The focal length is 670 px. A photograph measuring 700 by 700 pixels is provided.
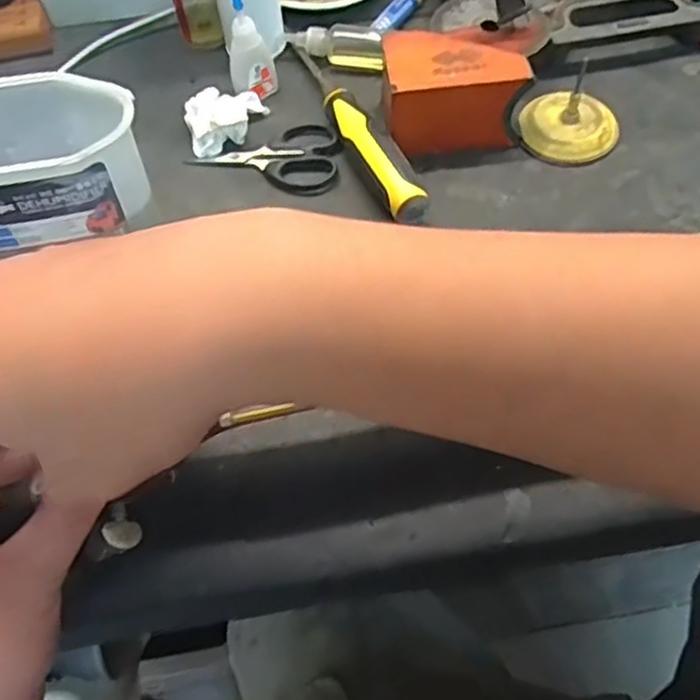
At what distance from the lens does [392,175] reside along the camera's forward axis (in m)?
0.45

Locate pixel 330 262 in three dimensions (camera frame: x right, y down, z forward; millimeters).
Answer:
(-6, -26, 202)

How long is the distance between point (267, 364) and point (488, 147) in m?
0.35

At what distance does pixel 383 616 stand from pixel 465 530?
0.772 ft

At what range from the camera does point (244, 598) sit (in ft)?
1.19

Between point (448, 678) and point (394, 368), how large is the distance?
39.5 cm

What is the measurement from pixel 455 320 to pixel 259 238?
0.07m

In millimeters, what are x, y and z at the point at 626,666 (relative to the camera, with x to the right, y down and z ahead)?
(407, 468, 996)

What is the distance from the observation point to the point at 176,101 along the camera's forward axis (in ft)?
1.80

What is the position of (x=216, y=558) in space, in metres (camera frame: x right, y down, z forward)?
(-0.071, 0.111, 0.359)

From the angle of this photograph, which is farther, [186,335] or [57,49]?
[57,49]

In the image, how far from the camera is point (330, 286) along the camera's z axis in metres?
0.20

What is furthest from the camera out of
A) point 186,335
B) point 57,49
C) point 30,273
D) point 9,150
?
point 57,49

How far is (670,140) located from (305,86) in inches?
10.96

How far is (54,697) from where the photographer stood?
0.68m

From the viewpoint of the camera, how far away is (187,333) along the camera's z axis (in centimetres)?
19.4

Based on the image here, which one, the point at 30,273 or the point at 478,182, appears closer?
the point at 30,273

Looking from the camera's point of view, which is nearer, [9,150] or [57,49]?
[9,150]

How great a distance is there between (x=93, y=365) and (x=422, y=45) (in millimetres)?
379

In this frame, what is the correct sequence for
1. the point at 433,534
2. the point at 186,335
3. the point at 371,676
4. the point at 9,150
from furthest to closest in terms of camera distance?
the point at 371,676
the point at 9,150
the point at 433,534
the point at 186,335

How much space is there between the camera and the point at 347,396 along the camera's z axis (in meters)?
0.21

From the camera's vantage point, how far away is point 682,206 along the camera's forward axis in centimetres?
46.2

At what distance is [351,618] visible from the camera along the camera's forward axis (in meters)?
0.55
